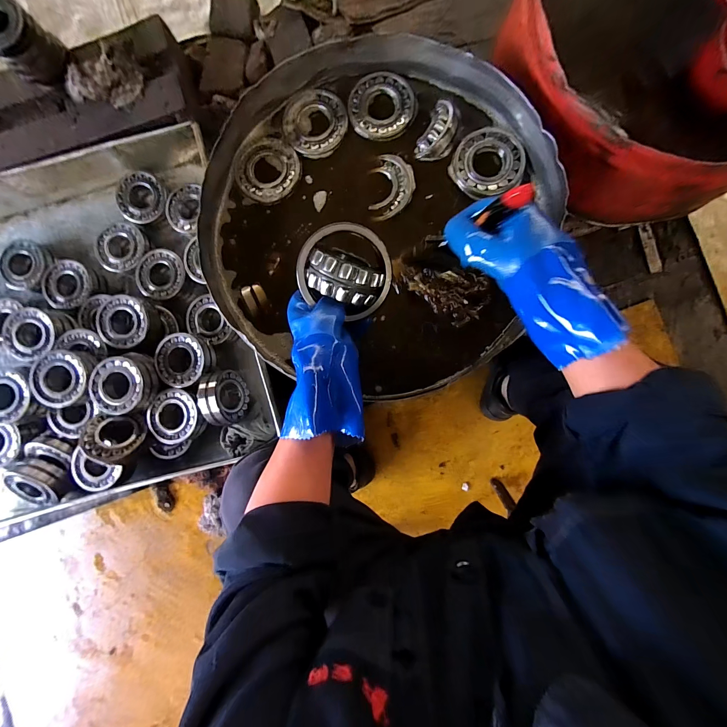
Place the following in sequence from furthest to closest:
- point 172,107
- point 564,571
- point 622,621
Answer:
point 172,107 → point 564,571 → point 622,621

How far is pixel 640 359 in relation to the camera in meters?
0.290

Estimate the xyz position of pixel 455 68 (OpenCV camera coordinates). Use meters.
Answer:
(0.146, -0.469, 0.490)

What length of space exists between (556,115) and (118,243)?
2.775 feet

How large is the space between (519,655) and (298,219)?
0.570 metres

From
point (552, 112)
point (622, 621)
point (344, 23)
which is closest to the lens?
point (622, 621)

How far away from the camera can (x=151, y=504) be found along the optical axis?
749 millimetres

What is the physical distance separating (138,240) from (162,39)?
1.546 ft

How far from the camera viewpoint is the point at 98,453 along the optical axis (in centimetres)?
55.7

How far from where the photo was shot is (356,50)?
1.608 ft

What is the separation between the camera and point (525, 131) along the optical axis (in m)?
0.489

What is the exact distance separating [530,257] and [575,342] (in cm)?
9.2

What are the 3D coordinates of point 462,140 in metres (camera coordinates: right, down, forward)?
(0.164, -0.369, 0.511)

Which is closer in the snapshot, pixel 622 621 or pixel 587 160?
pixel 622 621

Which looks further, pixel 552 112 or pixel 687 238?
pixel 687 238

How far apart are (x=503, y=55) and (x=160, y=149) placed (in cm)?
67.9

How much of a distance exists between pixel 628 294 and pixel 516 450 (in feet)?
1.495

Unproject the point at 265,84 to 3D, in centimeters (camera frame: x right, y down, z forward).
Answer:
(-15.3, -43.7, 48.2)

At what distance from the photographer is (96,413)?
59.6 centimetres

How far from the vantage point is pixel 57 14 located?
76.9 cm

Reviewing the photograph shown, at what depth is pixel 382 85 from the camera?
512 mm

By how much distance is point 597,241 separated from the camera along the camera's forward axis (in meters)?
0.756
